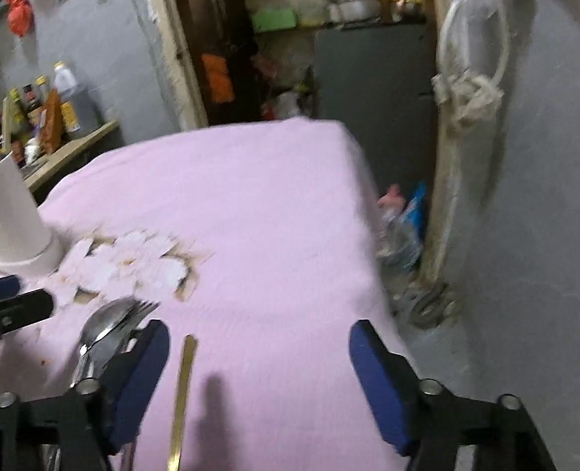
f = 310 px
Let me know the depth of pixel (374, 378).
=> 8.8 cm
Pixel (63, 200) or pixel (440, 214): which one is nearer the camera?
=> pixel (63, 200)
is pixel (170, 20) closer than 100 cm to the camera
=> yep
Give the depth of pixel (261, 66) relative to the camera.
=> 156.4 cm
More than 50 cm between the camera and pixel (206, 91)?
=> yep
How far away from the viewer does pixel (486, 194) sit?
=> 74.3 cm
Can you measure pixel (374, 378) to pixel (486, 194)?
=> 86.4 cm
